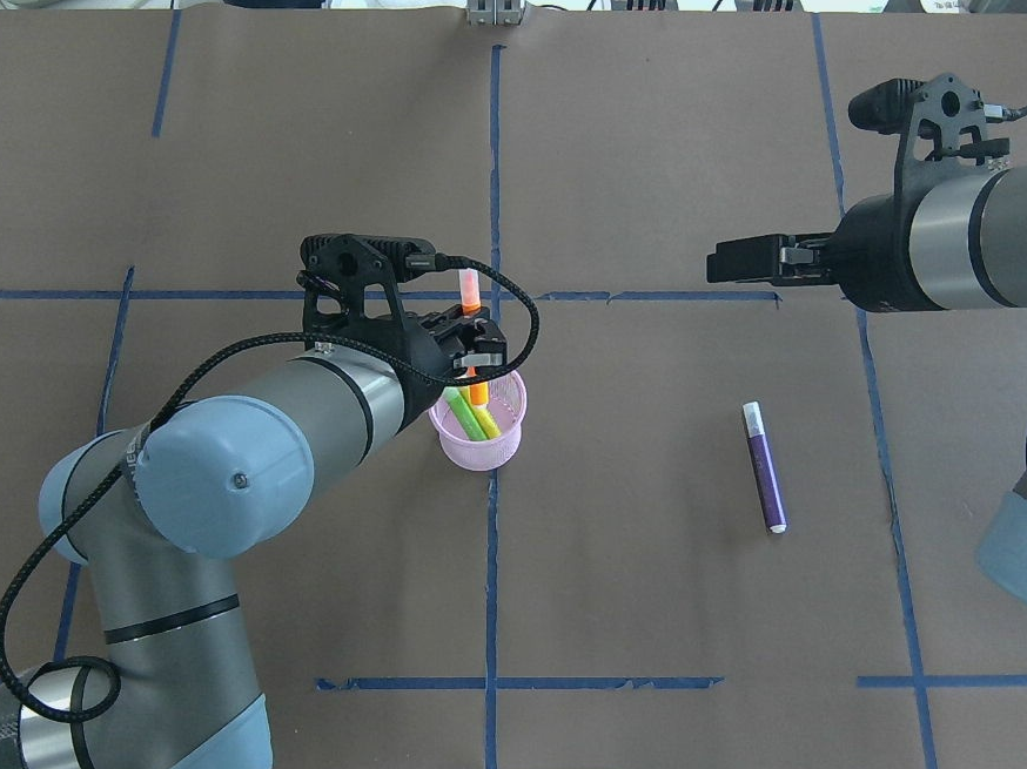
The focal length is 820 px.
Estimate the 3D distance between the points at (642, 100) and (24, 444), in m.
0.782
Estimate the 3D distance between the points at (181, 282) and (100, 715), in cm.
56.0
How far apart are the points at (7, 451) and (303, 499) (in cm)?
57.0
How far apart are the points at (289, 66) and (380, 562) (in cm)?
62.4
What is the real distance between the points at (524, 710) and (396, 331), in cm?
41.5
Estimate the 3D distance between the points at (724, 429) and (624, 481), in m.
0.120
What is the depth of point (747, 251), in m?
0.542
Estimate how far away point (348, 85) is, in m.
0.991
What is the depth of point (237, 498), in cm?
38.7
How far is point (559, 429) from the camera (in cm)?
84.7
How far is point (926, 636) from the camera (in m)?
0.776
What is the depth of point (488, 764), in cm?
73.1
